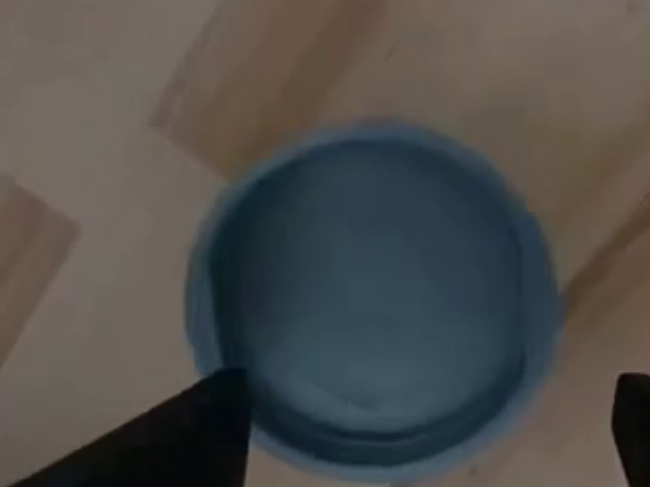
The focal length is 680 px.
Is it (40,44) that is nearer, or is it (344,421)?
(344,421)

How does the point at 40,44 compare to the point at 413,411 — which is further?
the point at 40,44

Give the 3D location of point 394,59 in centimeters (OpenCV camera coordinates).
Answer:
(1.5, -3.8, 14.1)

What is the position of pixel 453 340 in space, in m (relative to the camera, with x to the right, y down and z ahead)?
(0.024, 0.018, 0.122)

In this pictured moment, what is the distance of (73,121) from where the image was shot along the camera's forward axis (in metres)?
0.154

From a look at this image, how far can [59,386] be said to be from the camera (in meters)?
0.170

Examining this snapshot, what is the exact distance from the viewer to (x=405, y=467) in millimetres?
129

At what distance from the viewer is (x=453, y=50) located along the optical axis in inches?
5.48

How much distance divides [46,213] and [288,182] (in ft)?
0.231

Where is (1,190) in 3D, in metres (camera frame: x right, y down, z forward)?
(-0.073, -0.012, 0.161)

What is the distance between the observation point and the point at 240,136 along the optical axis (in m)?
0.150

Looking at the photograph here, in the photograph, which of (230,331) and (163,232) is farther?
(163,232)

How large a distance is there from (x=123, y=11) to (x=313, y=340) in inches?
3.15

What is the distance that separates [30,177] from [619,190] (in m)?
0.130

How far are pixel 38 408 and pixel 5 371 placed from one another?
12 mm

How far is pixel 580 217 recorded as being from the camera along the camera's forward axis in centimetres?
14.3

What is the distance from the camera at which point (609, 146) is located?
5.46 inches

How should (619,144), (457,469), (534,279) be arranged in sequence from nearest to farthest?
1. (534,279)
2. (619,144)
3. (457,469)

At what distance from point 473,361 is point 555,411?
0.044 meters

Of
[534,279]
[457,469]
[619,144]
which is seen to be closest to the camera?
[534,279]

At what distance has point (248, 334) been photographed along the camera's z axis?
0.415 ft

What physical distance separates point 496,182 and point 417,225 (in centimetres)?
1.6

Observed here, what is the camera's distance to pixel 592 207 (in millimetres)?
142
